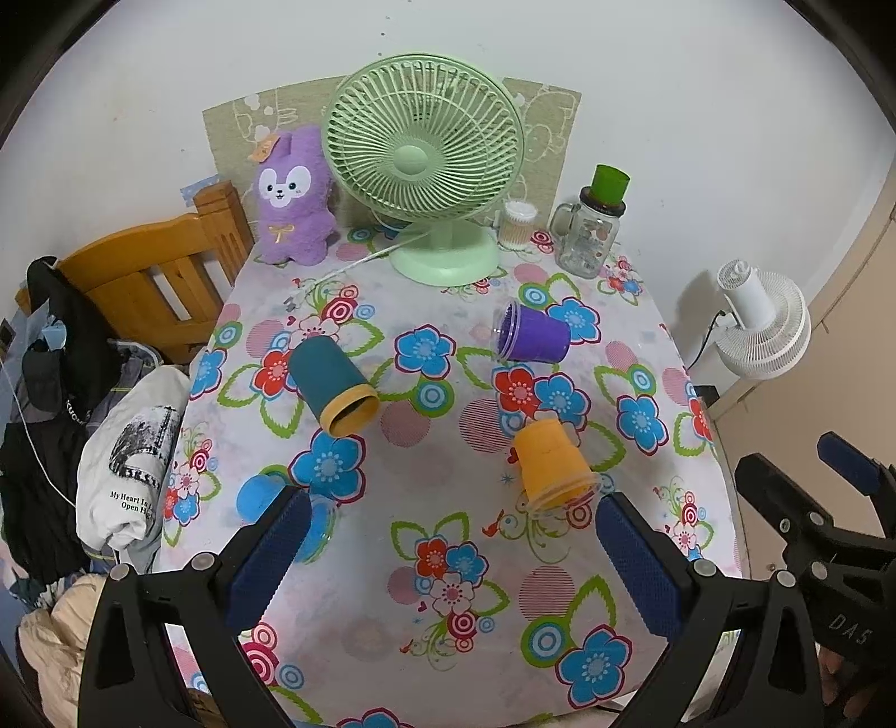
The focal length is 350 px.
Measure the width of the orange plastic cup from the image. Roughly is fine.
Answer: 62 mm
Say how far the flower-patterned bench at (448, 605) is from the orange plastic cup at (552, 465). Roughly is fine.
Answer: 164 mm
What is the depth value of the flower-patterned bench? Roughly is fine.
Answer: 278 mm
